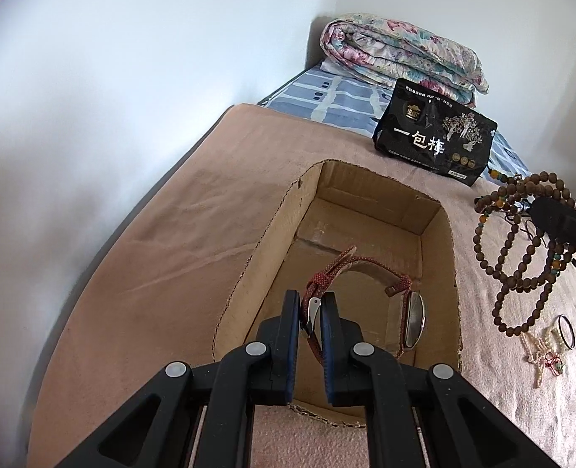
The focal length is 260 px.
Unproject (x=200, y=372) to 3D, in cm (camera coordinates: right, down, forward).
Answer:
(-2.9, 4.5, 7.2)

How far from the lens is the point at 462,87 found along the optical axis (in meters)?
0.776

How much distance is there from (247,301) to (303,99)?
63.0cm

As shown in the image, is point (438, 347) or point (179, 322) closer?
point (438, 347)

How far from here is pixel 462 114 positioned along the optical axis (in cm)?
36.6

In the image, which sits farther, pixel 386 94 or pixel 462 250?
pixel 386 94

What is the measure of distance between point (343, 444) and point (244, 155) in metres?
0.394

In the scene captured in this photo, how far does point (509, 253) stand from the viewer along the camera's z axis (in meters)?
0.324

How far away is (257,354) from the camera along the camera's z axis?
0.076 meters

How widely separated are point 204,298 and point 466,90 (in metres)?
1.203

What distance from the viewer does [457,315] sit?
0.176 m

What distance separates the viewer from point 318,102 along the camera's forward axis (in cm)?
65.6

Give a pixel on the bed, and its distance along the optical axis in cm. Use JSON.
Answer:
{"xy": [160, 262], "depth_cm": 25.0}

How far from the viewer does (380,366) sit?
0.223 feet

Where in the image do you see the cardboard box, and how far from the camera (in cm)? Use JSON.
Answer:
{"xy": [441, 237], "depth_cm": 25.5}

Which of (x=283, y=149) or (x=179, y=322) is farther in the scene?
(x=283, y=149)

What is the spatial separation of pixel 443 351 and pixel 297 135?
16.19 inches

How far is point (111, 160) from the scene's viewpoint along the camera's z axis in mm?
240

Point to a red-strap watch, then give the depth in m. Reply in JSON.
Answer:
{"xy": [414, 323], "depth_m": 0.109}

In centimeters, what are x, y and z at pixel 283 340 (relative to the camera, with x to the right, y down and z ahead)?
(-0.2, 3.7, 8.5)
